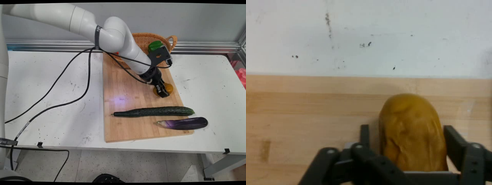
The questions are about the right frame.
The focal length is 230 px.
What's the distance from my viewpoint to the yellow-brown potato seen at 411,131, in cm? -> Maybe 15.1 centimetres.
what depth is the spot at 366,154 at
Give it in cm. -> Its depth is about 12.4 centimetres.
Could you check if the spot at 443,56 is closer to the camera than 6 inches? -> no
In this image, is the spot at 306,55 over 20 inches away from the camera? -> no
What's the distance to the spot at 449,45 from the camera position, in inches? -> Approximately 10.1 inches.
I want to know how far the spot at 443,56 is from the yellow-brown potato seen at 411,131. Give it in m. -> I'd say 0.131 metres.
